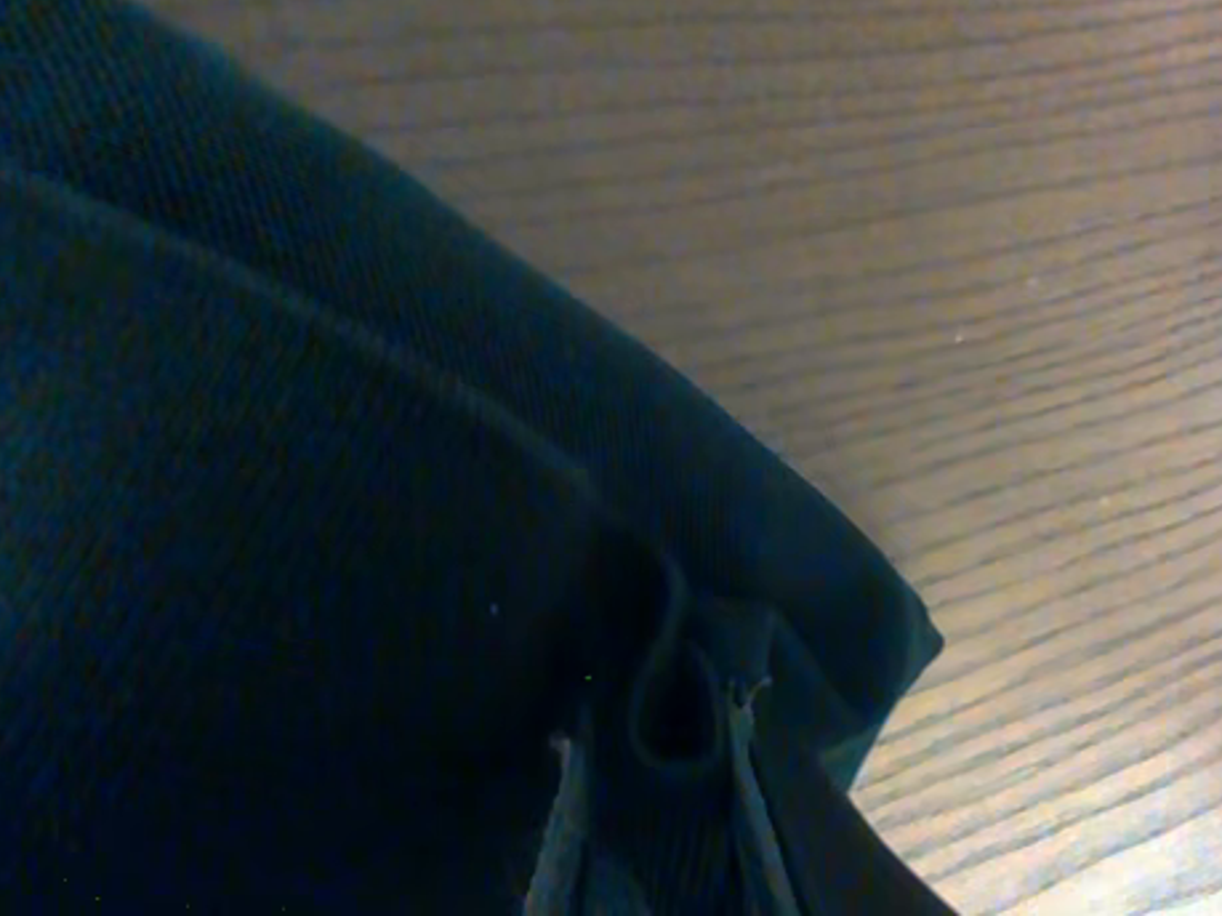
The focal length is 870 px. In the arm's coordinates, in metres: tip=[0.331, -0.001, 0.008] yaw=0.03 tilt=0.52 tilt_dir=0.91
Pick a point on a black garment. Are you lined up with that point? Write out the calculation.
Black garment: at (278, 515)
Where the gripper would land: (635, 739)
Offset right in the picture ≈ -0.038 m
Offset up in the picture ≈ 0.025 m
Picture right, in the arm's axes = (cos(yaw), sin(yaw)) = (cos(0.03), sin(0.03)) = (1.000, 0.030)
Picture up, in the arm's axes = (-sin(yaw), cos(yaw)) = (-0.030, 1.000)
Move = offset right * picture right + offset up * picture up = -0.038 * (1.000, 0.030) + 0.025 * (-0.030, 1.000) = (-0.039, 0.024) m
Target = tip + move = (0.331, -0.001) + (-0.039, 0.024) = (0.292, 0.023) m
Distance to move = sqrt((-0.039)^2 + 0.024^2) = 0.046 m
Lined up (within 0.02 m)? 0.046 >= 0.02, so no
